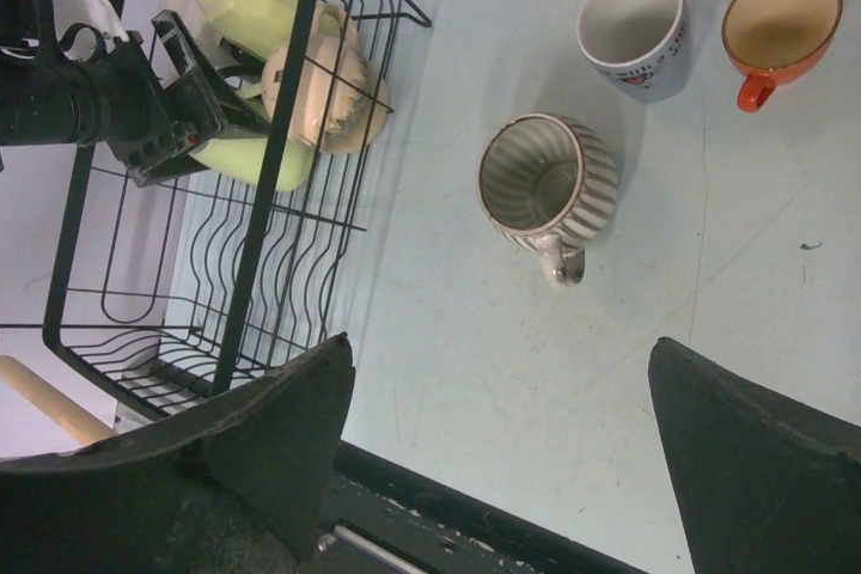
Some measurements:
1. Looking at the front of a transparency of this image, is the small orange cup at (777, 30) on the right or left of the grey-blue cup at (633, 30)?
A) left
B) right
B) right
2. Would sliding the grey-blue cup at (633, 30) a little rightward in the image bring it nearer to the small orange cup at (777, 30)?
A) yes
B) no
A) yes
